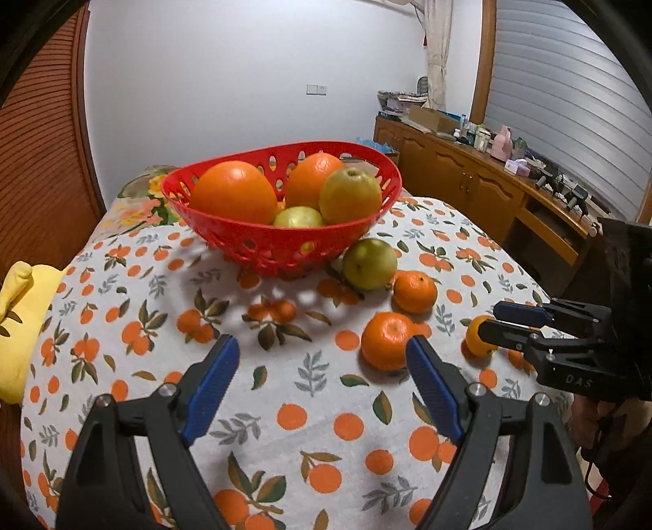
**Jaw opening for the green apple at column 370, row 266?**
~51 millimeters.

